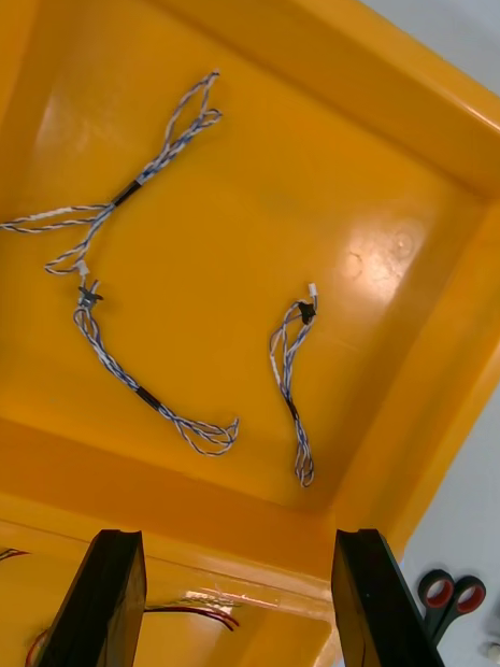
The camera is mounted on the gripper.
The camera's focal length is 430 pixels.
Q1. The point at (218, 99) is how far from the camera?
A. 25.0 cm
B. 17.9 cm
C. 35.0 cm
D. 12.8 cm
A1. A. 25.0 cm

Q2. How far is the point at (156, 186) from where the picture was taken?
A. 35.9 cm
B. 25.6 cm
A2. B. 25.6 cm

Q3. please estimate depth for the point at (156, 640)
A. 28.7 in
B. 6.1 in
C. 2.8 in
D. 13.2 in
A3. D. 13.2 in

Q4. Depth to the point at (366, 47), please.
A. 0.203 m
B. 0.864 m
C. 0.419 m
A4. A. 0.203 m

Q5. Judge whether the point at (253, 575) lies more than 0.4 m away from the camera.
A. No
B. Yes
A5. A. No

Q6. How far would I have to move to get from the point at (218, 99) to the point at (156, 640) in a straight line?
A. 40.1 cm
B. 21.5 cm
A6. A. 40.1 cm

